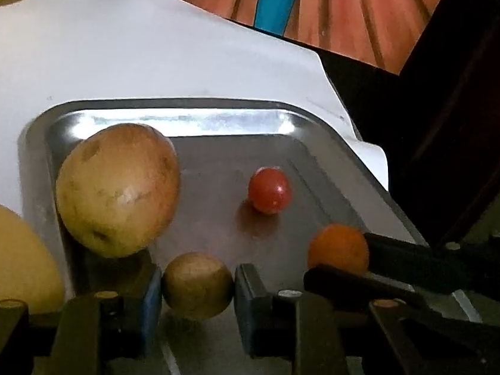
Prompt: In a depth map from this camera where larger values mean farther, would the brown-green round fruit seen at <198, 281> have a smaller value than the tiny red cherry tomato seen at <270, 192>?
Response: yes

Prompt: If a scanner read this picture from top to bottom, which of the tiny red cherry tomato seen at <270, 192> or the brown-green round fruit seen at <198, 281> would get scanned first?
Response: the tiny red cherry tomato

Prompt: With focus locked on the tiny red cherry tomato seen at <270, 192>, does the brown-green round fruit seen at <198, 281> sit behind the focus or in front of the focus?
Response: in front of the focus

